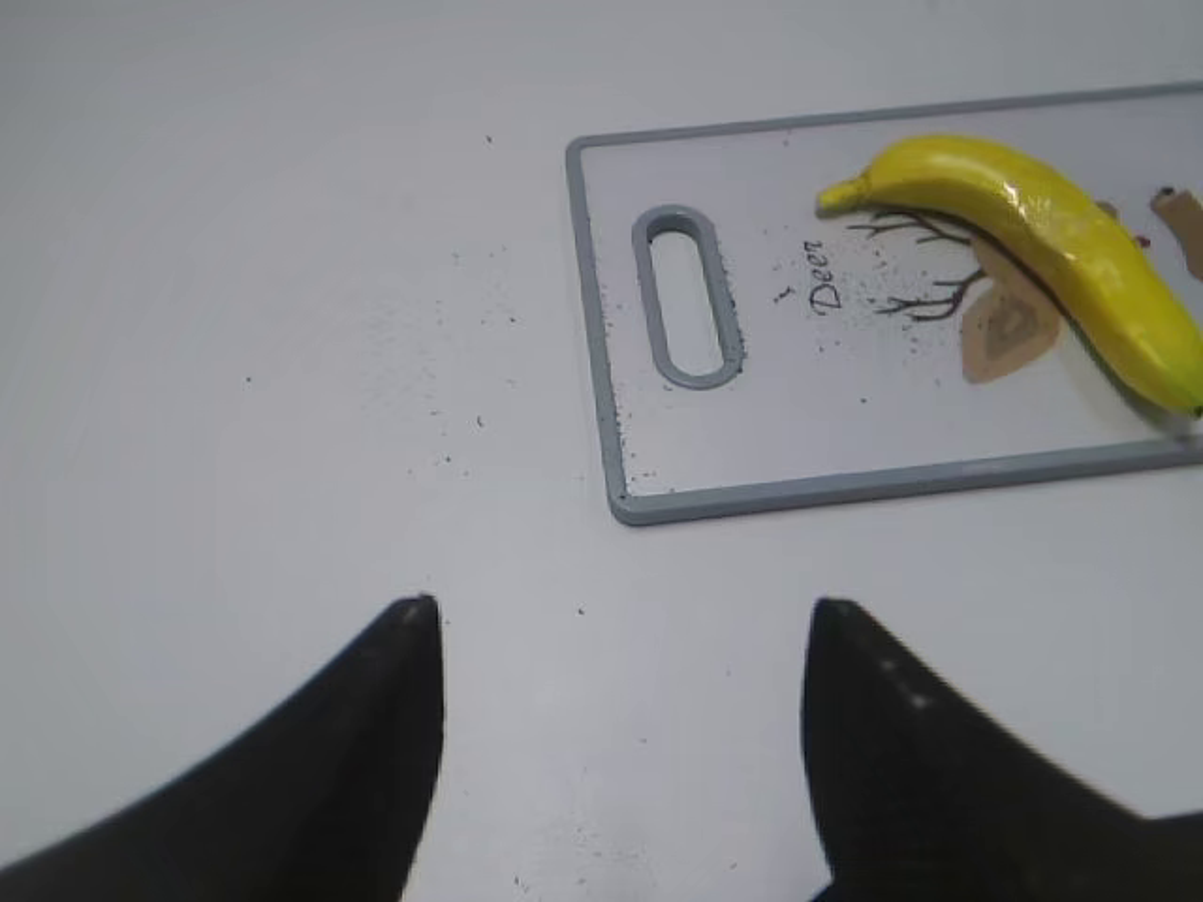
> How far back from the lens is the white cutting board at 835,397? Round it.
40 centimeters
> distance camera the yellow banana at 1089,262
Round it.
40 centimeters
